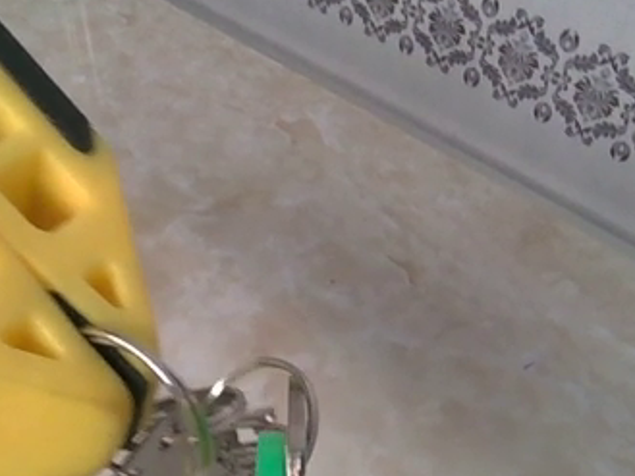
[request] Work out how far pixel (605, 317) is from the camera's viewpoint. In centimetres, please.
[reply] around 47.9 centimetres
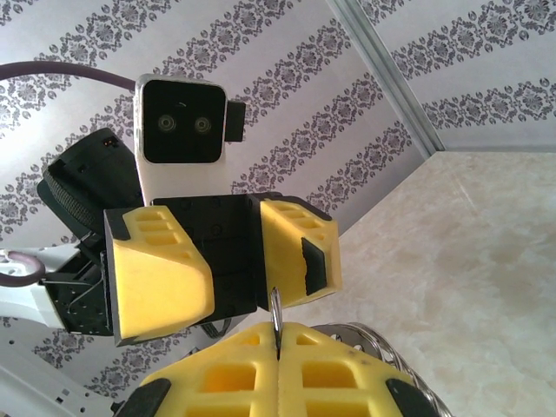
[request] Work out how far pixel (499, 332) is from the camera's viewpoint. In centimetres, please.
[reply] around 35.4 centimetres
